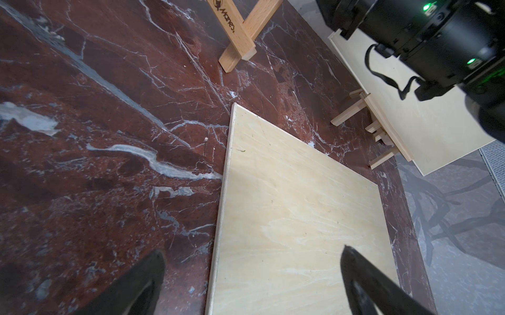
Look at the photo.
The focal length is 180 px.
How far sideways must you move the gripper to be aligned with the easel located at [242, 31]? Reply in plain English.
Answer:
About 0.9 cm to the left.
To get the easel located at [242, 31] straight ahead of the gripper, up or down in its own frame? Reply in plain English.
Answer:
It's up in the gripper's frame.
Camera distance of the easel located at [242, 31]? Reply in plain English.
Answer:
The depth is 19.4 cm.
